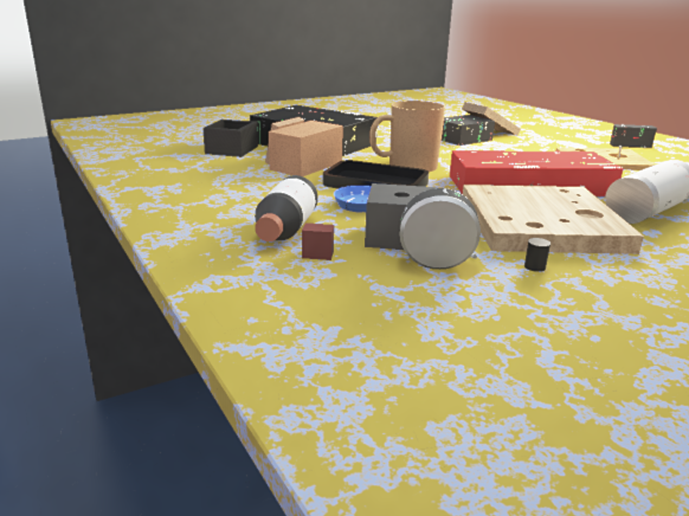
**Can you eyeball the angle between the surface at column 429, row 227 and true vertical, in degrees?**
0

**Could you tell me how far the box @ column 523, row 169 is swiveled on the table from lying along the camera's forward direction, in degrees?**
87

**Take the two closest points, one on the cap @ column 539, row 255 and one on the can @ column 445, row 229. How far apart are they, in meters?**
0.056

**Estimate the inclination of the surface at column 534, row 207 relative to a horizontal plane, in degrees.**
0

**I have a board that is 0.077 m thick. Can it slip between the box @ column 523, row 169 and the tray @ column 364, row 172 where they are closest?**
No.

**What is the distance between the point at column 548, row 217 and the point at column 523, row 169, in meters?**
0.151

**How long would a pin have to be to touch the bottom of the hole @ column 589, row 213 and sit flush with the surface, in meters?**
0.007

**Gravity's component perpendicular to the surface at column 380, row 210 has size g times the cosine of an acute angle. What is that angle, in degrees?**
89

